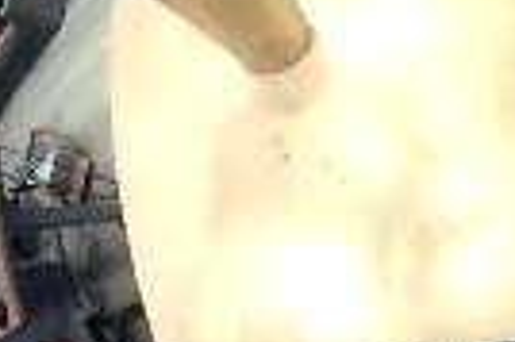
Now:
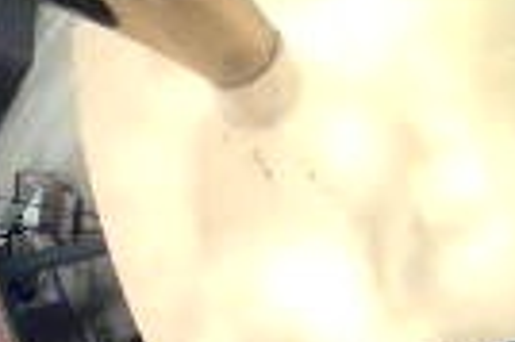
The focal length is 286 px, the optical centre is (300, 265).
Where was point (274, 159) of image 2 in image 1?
[293, 145]
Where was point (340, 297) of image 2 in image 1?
[338, 282]
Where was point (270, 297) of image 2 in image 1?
[272, 274]
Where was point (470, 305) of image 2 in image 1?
[459, 304]
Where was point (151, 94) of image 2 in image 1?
[183, 69]
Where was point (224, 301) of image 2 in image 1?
[228, 273]
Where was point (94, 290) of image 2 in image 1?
[95, 255]
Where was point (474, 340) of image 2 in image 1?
[461, 337]
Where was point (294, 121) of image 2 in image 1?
[316, 111]
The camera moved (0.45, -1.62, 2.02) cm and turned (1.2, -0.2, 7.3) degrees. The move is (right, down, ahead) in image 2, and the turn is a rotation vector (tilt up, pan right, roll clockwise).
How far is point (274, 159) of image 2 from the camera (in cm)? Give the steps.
Match in image 1: (293, 145)
Lens distortion: too large to triangulate
Estimated depth ~ 31.8 cm
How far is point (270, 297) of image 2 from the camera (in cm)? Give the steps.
Match in image 1: (272, 274)
Lens distortion: small
Corrected for the turn = (272, 274) rotated by (-1.2, 0.2, -7.3) degrees = (275, 283)
Shift in y = 283 - 297 = -14 px
Pixels from centre = 283 - 265 = 18 px
Depth = (focal length * move down - pixels from centre * move ahead) / shift = (286 * (-1.62) - 18 * 2.02) / (-14) = (-463.32 - 36.36) / (-14) = -499.68 / (-14) = 35.7 cm
